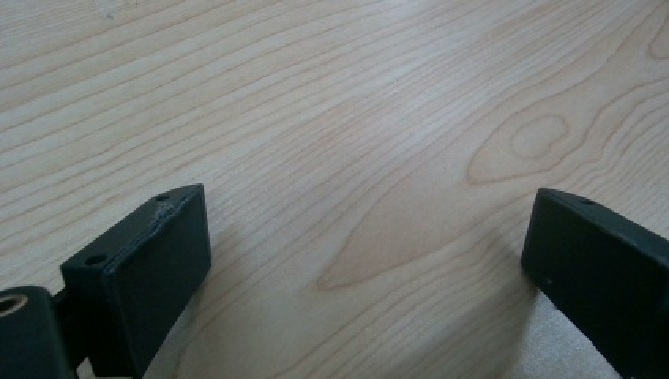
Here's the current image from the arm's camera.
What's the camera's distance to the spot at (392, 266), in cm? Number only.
9.7
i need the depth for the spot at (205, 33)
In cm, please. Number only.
13.7
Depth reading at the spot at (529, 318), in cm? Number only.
9.1
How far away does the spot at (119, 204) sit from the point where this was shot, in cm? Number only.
10.5
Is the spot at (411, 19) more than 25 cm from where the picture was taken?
no
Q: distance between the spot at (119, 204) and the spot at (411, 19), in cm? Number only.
12.9
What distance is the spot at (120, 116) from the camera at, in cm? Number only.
11.9
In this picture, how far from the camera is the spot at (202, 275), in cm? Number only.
9.1
